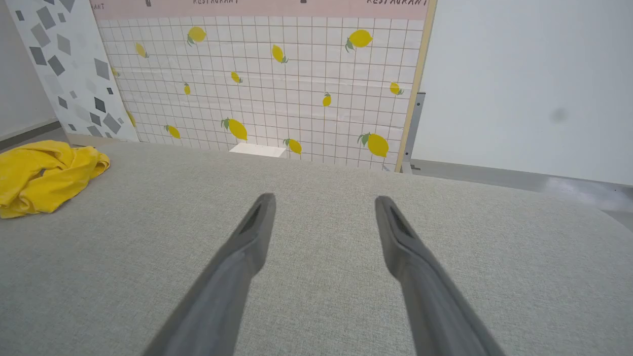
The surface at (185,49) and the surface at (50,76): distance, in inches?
32.5 in
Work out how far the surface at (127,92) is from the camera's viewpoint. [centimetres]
107.4 cm
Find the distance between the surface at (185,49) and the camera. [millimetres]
914 mm
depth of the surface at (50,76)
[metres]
1.128 m
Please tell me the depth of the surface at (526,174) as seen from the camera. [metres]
1.039 m
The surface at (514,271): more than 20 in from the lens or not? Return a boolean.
False
